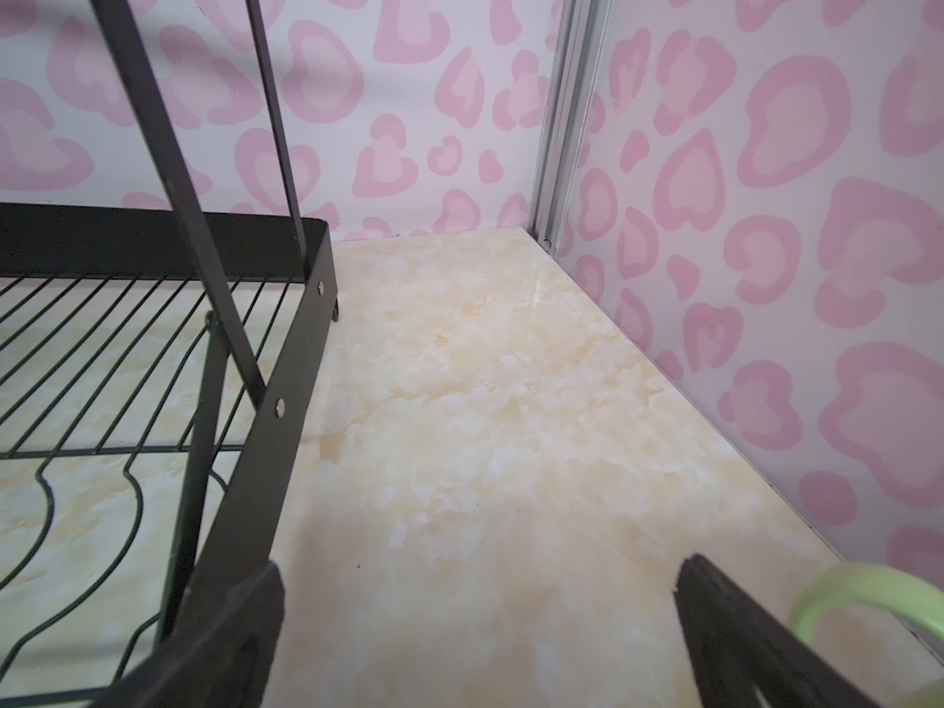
### Laying a cloth over one half of the frame, right or left, which half leaves the pale green mug seen at 902,596 uncovered?
left

### To move the pale green mug seen at 902,596 toward the frame edge it is already nearest, should the wrist yaw left or right?
left

